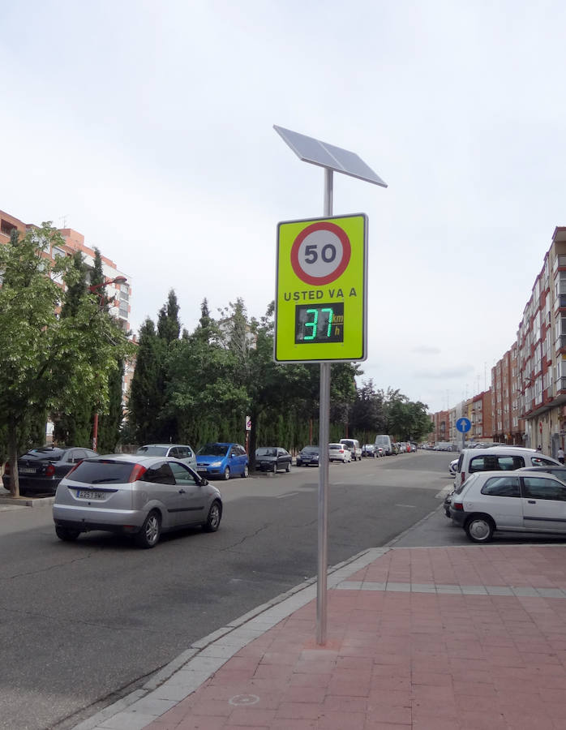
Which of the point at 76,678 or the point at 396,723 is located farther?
the point at 76,678

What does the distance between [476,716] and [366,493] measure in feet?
65.3

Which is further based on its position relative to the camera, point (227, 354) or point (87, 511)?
point (227, 354)

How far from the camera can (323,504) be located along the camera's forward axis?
18.4 feet

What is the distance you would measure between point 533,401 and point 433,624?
197ft

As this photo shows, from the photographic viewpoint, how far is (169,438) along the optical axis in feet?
144

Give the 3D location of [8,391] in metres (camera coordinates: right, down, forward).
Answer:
(-7.34, 0.70, 18.48)

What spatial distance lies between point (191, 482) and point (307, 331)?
299 inches

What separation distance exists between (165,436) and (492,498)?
33.1m

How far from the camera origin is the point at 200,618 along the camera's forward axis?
22.9ft

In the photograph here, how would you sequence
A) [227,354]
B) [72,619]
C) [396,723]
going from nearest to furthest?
1. [396,723]
2. [72,619]
3. [227,354]

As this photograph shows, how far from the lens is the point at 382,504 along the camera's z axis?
20.4 metres

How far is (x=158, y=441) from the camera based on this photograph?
43500mm

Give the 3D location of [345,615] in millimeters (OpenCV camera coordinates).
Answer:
(609, 2455, 6789)

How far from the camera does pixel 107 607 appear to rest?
729cm

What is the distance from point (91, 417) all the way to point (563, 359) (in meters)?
28.4

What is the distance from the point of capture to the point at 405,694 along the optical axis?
444 centimetres

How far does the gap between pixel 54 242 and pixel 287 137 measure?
1481 cm

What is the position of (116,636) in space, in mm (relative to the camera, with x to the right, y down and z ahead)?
(-1494, 2432, 6203)

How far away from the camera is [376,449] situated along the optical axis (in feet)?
236

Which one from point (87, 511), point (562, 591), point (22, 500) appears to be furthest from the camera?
point (22, 500)

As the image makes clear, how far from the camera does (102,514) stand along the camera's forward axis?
10.9 meters

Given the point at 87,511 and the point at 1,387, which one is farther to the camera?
the point at 1,387
